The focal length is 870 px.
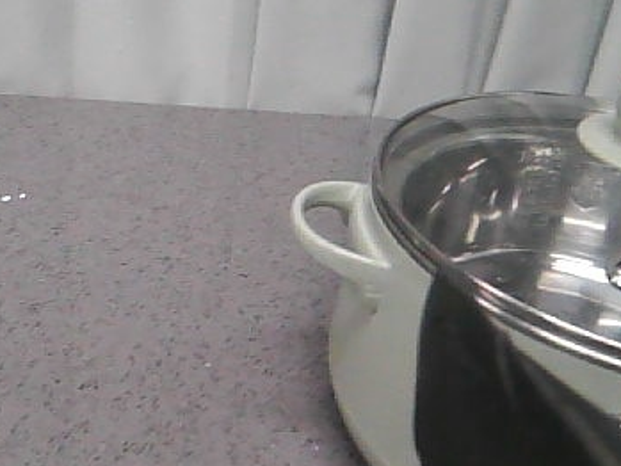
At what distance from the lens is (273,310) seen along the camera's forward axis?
0.538 m

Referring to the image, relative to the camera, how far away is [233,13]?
732 millimetres

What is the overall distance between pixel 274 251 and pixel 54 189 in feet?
0.562

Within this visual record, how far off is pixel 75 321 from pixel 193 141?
0.252 meters

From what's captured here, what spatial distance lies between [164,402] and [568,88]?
532mm

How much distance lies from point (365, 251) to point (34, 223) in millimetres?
287

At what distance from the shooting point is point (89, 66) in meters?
0.746

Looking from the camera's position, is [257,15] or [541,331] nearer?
[541,331]

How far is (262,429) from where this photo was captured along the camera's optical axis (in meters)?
0.452

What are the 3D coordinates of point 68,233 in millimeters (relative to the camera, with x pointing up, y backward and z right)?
(-1, -577, -163)

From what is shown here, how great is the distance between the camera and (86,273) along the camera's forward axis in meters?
0.542

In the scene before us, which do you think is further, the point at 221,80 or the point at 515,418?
the point at 221,80

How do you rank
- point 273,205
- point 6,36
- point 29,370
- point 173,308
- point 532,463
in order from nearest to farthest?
point 532,463, point 29,370, point 173,308, point 273,205, point 6,36

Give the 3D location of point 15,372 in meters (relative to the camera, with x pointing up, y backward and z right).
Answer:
(-0.075, -0.459, -0.157)

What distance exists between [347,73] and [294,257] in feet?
0.817

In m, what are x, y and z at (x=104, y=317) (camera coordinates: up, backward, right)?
(-0.050, -0.508, -0.121)

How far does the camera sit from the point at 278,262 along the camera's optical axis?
0.583m

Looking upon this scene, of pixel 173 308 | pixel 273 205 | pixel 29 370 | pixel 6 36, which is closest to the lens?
pixel 29 370

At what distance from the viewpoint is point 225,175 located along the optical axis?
0.674 metres

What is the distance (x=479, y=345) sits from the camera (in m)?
0.105

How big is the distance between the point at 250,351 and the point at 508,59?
41.8cm

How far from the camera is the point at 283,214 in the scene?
63.6 cm

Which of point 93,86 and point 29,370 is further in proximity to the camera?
point 93,86
